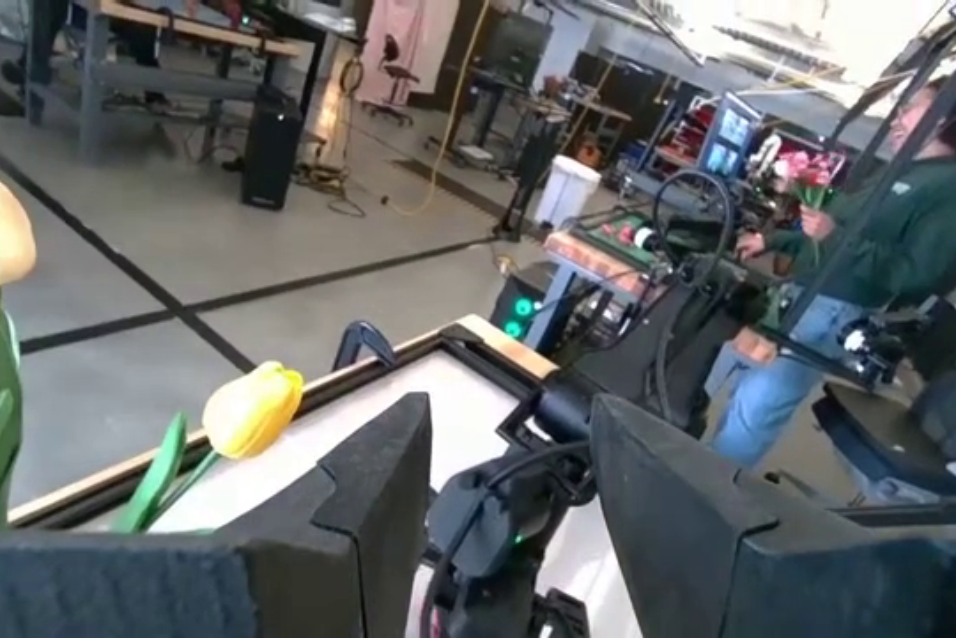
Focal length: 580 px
**Question:** sideways offset the leaf located at <140, 507> vs gripper
[centimetres] Return JSON. Count right as positive.
**Answer:** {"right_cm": -15.6}

**Question:** Forward distance along the gripper's pointing direction, fingertips to the leaf located at <140, 507> (centimetres)? Return JSON.
**Answer:** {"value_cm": 11.4}

**Question:** Which vertical adjustment, up or down in the camera picture, aims the jaws straight at the leaf located at <140, 507>? Return JSON.
**Answer:** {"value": "down"}

